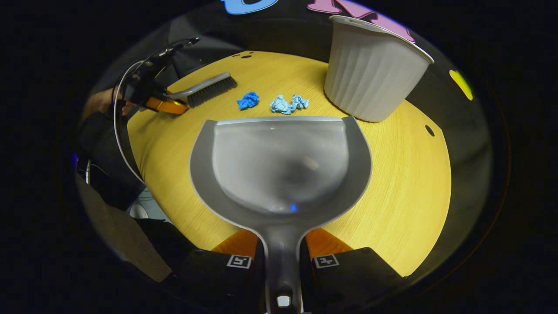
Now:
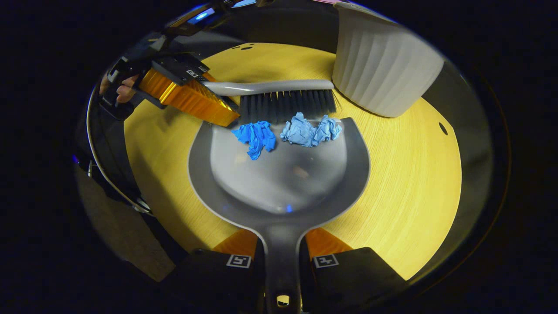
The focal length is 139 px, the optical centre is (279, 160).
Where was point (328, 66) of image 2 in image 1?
[321, 77]
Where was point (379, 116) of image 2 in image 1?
[364, 121]
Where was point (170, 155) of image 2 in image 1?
[176, 154]
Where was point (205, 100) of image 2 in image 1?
moved
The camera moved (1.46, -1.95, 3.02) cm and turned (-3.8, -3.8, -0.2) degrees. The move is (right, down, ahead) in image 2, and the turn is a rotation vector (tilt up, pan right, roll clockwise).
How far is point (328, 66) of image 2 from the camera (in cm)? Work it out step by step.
Same point in image 1: (321, 77)
Lens distortion: too large to triangulate
Depth ≈ 27.2 cm
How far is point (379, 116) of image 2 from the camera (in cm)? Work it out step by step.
Same point in image 1: (364, 121)
Lens distortion: too large to triangulate
Depth ≈ 19.4 cm
